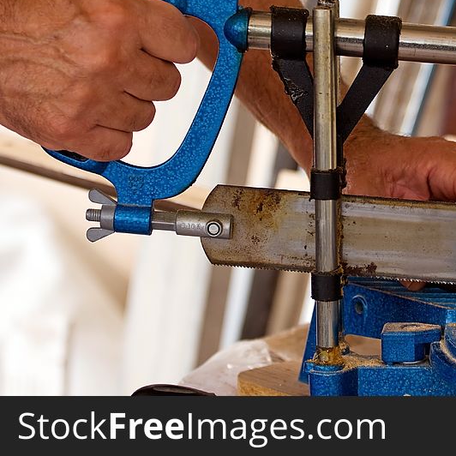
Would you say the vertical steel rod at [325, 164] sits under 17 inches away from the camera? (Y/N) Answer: N
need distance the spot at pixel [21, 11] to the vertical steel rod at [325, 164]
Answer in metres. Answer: Roughly 0.212 metres.
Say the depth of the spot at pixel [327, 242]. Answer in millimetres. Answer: Depth: 770 millimetres.
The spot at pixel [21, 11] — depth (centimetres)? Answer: The camera is 81.6 centimetres from the spot at pixel [21, 11].
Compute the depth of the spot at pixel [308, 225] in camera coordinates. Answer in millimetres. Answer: That's 799 millimetres.
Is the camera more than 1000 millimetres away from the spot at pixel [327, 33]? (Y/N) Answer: N
